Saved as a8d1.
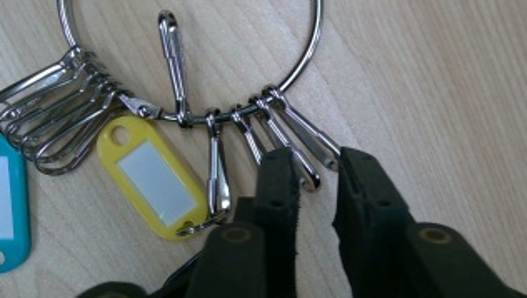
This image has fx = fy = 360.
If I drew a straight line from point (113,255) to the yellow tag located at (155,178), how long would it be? 1.2 inches
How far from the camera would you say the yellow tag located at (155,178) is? 4.9 inches
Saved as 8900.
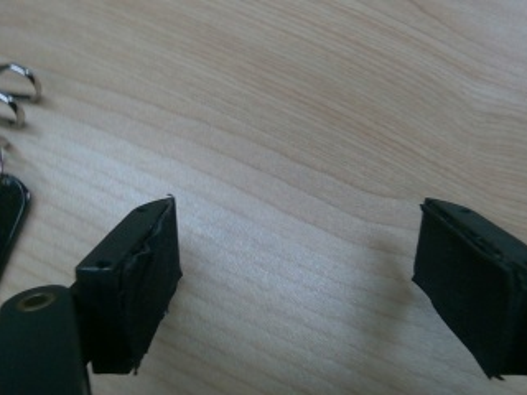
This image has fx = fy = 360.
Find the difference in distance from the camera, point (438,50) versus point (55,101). 0.8 inches
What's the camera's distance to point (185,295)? 4.2 inches
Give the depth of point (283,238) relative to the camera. 4.5 inches
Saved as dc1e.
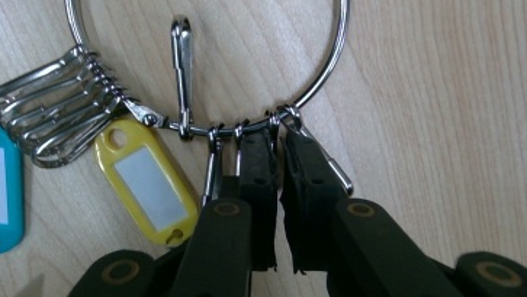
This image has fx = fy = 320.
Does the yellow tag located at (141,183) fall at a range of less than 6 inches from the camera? yes
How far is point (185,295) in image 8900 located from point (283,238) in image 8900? 1.4 inches
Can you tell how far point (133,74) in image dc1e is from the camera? 3.9 inches
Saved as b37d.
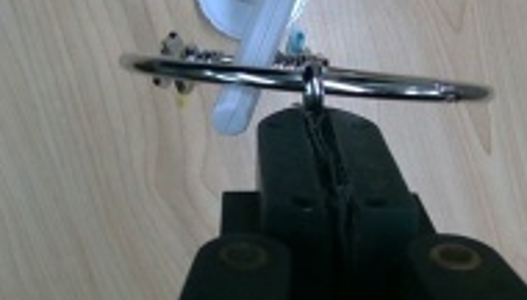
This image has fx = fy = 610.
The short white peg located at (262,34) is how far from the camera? 4.4 inches
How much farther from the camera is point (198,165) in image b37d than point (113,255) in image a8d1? 7.9 inches
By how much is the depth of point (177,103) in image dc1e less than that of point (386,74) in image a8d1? 1.0 inches
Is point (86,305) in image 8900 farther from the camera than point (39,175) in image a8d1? no
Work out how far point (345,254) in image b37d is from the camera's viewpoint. 3.2 inches
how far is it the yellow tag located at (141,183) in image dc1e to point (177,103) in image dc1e 1.2 inches
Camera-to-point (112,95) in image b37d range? 12.5 inches
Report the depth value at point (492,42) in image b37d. 13.2 inches
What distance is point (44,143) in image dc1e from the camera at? 3.9 inches
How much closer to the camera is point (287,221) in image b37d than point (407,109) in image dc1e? 1.2 inches
